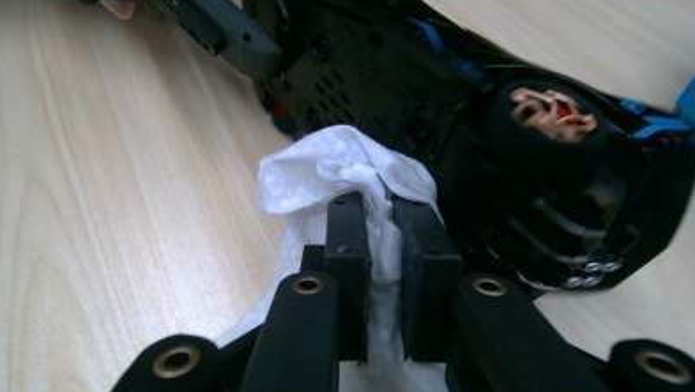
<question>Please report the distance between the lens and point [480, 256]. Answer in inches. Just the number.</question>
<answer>3.4</answer>
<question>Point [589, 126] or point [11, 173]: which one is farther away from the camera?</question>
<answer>point [11, 173]</answer>
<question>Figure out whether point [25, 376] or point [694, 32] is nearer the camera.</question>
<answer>point [25, 376]</answer>
